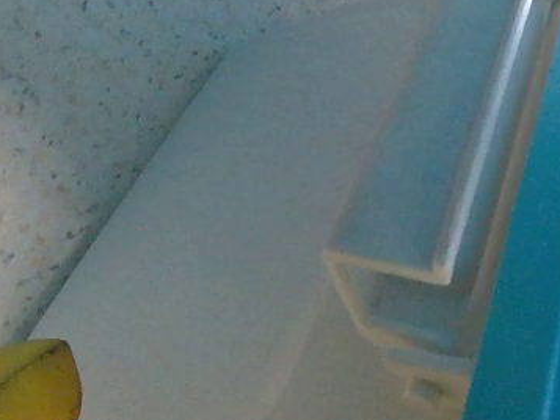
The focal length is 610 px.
Calculate the distance from the white latch at (458, 171) to the point at (165, 228).
12.0 centimetres.

How far away from the viewer does the white latch at (458, 171) sit?
10.2 centimetres.

Depth reading at the point at (210, 46)?
25.8 centimetres.

Estimate the camera's range to the point at (363, 202).
10.8 centimetres.

